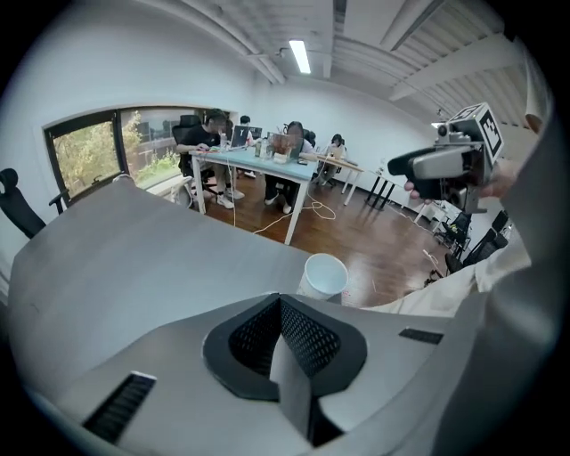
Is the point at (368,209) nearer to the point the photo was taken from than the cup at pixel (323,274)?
No
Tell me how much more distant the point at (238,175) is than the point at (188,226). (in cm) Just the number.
231.5
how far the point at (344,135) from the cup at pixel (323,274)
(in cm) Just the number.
424.0
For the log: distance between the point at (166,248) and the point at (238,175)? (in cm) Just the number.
270.4
